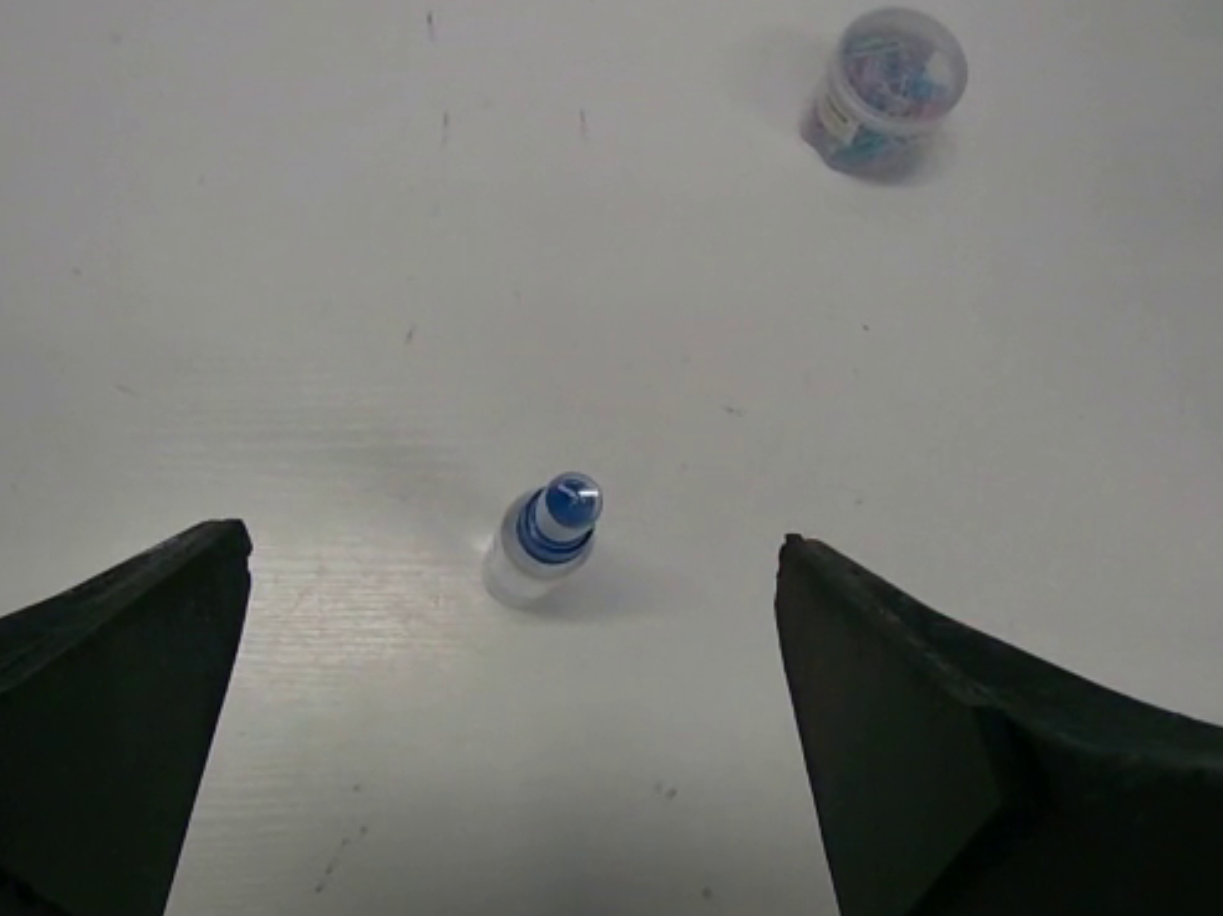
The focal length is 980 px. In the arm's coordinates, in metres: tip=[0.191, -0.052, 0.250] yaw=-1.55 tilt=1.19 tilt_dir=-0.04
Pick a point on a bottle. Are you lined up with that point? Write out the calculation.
Bottle: pixel (542, 544)
Where the gripper would land if it went straight down: (439, 668)
Error right in the picture ≈ 0.025 m
Error up in the picture ≈ 0.028 m
Picture right, in the arm's axes = (cos(yaw), sin(yaw)) = (cos(-1.55), sin(-1.55)) = (0.021, -1.000)
Picture up, in the arm's axes = (-sin(yaw), cos(yaw)) = (1.000, 0.021)
Move = error right · picture right + error up · picture up = 0.025 · (0.021, -1.000) + 0.028 · (1.000, 0.021) = (0.029, -0.024) m
Target = tip + move = (0.191, -0.052) + (0.029, -0.024) = (0.220, -0.076) m
Length of the move = √(0.029² + (-0.024)²) = 0.038 m
Lined up (within 0.02 m)? 0.038 ≥ 0.02, so no
